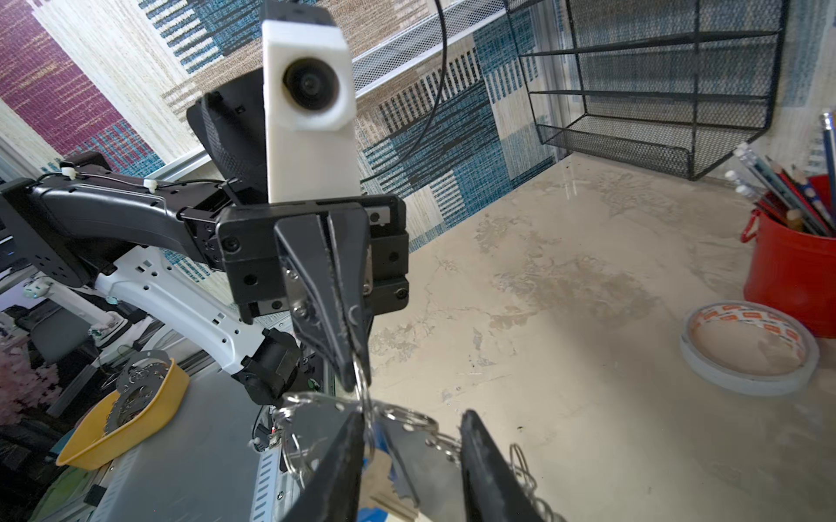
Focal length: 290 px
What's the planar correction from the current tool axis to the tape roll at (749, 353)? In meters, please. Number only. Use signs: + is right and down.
[0.346, 0.129]
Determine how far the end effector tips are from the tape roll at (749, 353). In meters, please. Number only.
0.403
